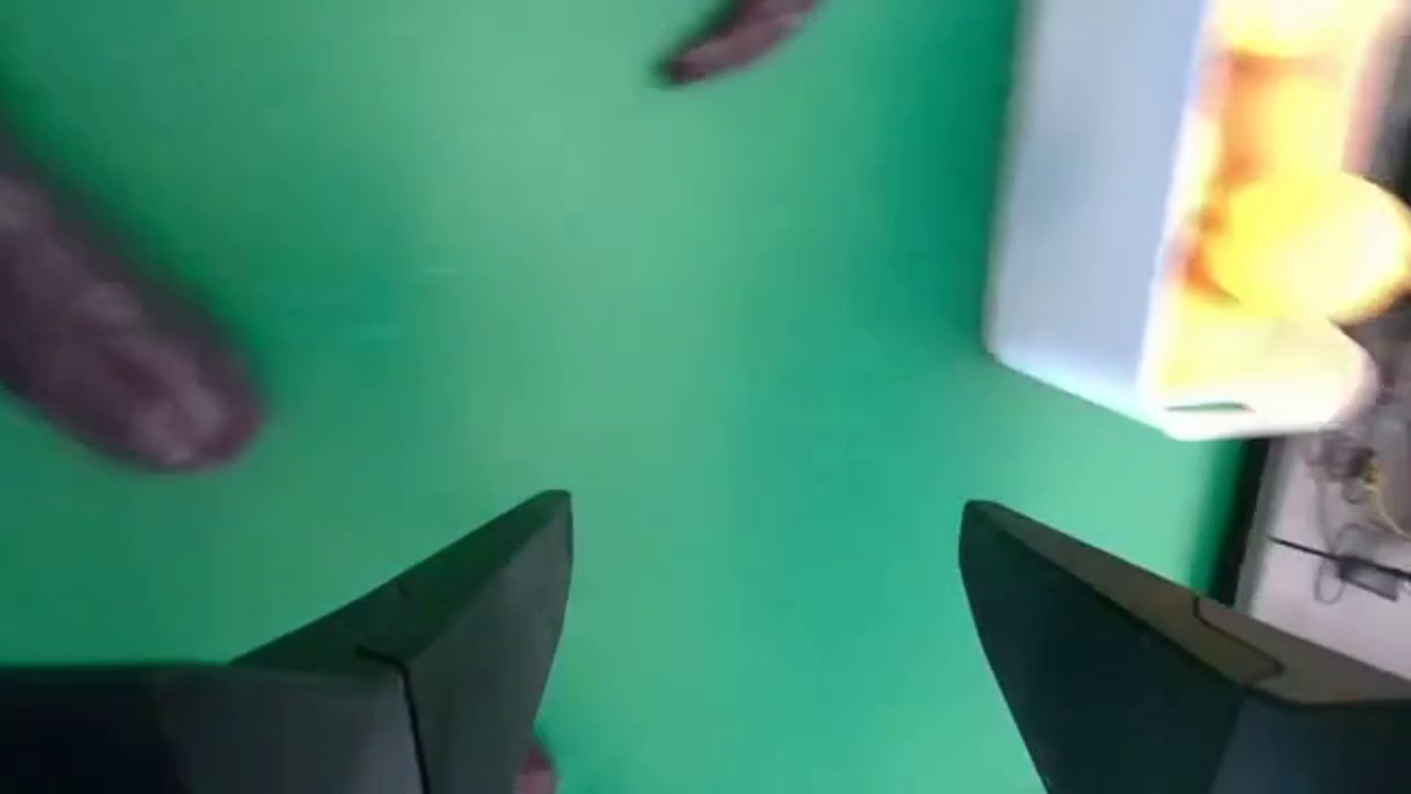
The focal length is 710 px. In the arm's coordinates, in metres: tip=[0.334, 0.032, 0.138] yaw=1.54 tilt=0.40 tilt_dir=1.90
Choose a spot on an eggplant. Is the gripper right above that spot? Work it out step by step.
Eggplant: at (111, 351)
Where the gripper would land: (587, 368)
Gap right in the image ≈ -0.116 m
Gap up in the image ≈ 0.016 m
Image right, in the arm's axes = (cos(yaw), sin(yaw)) = (cos(1.54), sin(1.54)) = (0.031, 1.000)
Image up, in the arm's axes = (-sin(yaw), cos(yaw)) = (-1.000, 0.031)
Move = gap right × image right + gap up × image up = -0.116 × (0.031, 1.000) + 0.016 × (-1.000, 0.031) = (-0.020, -0.116) m
New position = tip + move = (0.334, 0.032) + (-0.020, -0.116) = (0.314, -0.084) m
Length of the move = √((-0.020)² + (-0.116)²) = 0.118 m
Lined up (within 0.02 m)? 0.118 ≥ 0.02, so no
